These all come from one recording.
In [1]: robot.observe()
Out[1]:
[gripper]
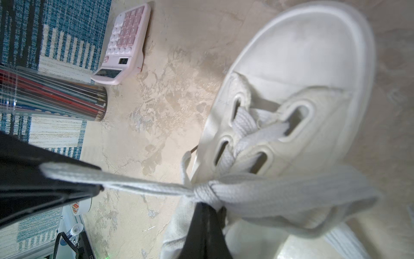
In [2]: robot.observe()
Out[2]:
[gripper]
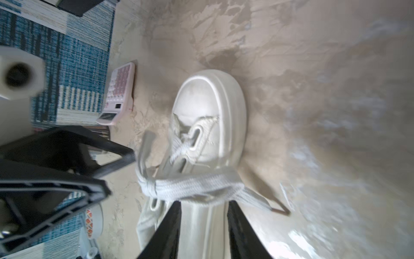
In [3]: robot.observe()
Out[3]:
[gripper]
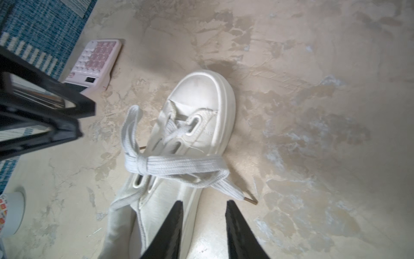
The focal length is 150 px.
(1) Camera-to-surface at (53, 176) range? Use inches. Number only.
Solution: 12.9
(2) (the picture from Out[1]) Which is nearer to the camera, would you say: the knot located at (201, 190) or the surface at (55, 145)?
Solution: knot located at (201, 190)
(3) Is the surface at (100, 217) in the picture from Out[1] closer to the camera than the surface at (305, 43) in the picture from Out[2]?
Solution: no
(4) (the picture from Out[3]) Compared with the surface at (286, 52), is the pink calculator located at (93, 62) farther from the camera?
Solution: yes
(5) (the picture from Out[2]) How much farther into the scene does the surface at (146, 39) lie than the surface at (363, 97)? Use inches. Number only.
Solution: 8.2
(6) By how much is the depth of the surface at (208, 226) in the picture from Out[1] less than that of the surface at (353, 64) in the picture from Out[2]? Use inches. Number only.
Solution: 1.7
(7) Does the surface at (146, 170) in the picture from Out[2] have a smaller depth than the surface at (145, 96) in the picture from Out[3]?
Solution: yes
